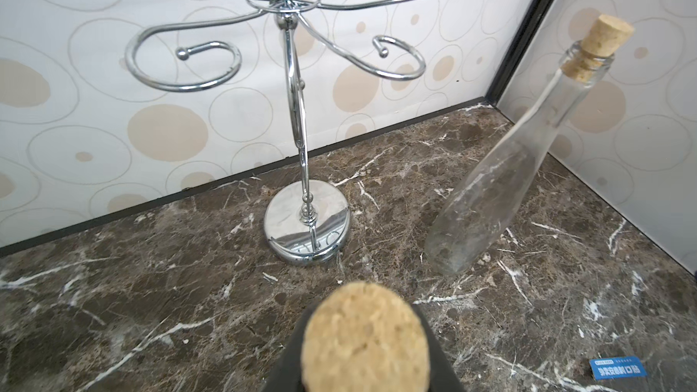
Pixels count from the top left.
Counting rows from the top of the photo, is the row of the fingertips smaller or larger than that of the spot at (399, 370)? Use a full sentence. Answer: The row number is smaller for the fingertips.
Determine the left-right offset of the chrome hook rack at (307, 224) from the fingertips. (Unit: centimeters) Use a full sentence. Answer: In the left-right direction, the chrome hook rack at (307, 224) is displaced from the claw by 8.4 centimeters left.
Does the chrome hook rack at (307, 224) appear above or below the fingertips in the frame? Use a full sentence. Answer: In the frame, the chrome hook rack at (307, 224) is above the fingertips.
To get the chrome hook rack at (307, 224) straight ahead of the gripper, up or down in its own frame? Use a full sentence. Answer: To aim directly at the chrome hook rack at (307, 224), the end effector must shift, in its own frame, down.
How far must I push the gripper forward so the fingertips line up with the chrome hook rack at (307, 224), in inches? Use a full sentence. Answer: Counting only the direction the gripper points, the chrome hook rack at (307, 224) is ahead of the jaw tips by 10.7 inches.
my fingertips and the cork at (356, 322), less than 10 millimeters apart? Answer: nope
